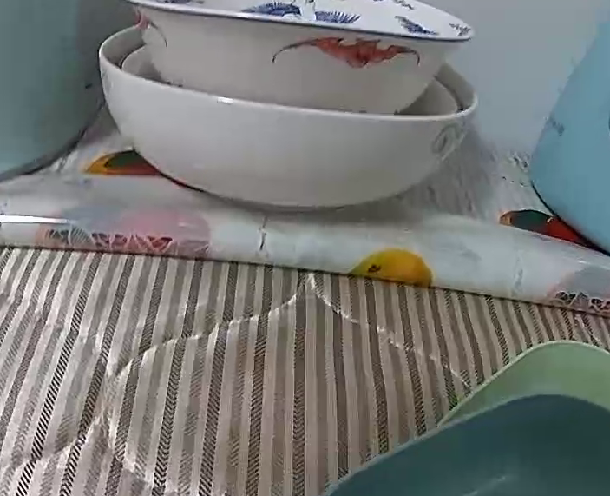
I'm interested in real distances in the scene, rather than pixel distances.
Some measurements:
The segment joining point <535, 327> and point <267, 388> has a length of fourteen centimetres.
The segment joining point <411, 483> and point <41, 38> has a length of twenty-seven centimetres.
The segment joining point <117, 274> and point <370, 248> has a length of eleven centimetres.
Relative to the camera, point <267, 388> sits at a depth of nineteen centimetres.
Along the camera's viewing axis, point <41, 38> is twenty-five centimetres out.
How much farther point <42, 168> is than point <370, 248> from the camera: five centimetres.
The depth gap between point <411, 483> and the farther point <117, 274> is eleven centimetres.
